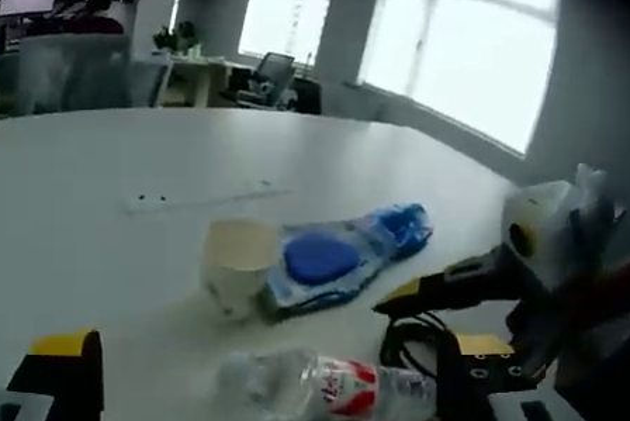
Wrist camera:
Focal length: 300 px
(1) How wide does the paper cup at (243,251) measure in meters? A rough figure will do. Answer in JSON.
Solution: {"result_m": 0.05}
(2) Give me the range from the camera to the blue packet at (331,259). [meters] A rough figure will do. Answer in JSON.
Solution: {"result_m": 0.35}
